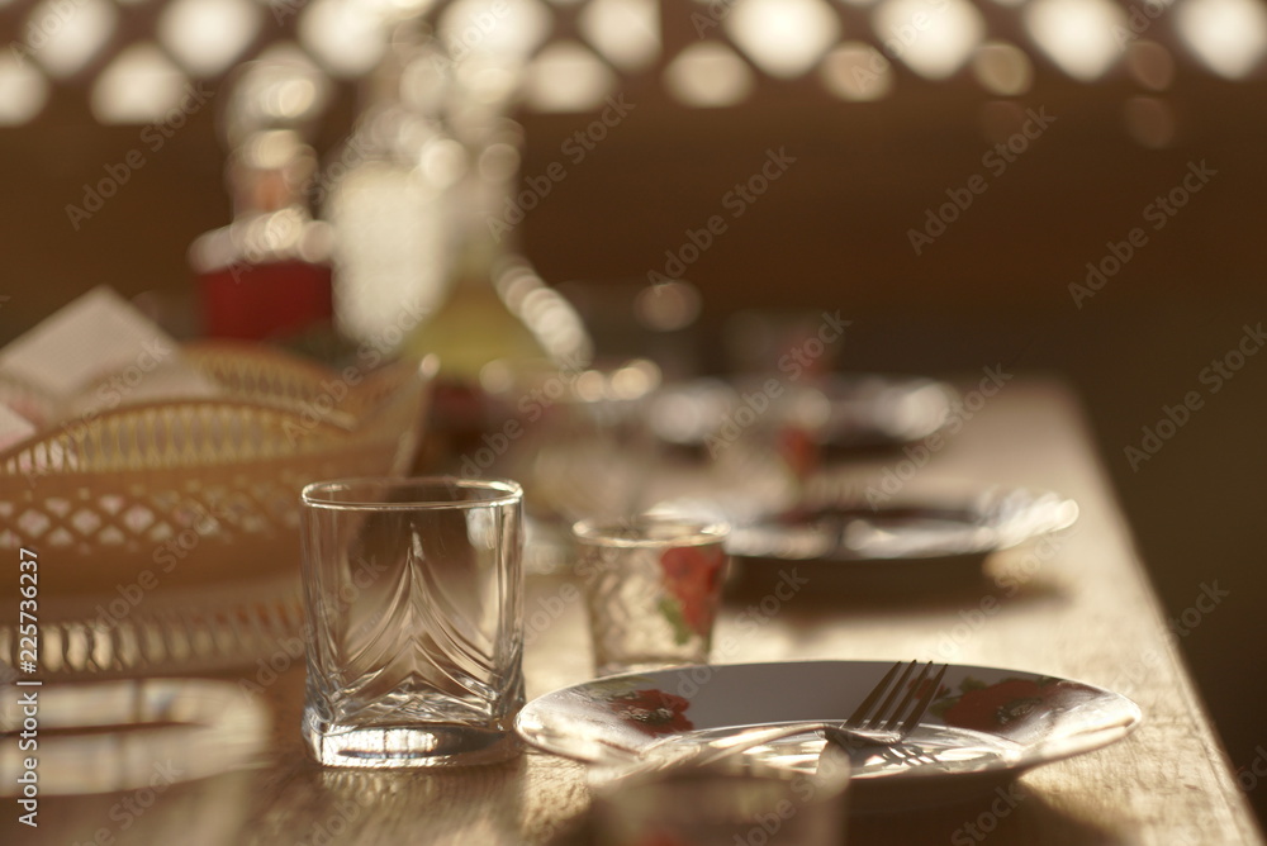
Longest side of the white plate with red flower design near 826,692 — how long (centimetres)? No need to be exact. Reply in plain English. -> It comes to about 20 cm.
What's the camera's distance to the clear drinking glass near 412,619 (centimetres)? No need to be exact. Reply in plain English. -> Somewhere near 79 cm.
How far into the scene is the blurred dark plate near 900,536, counting from the camera (centimetres)? No need to be exact. Reply in plain English. -> Depth: 114 cm.
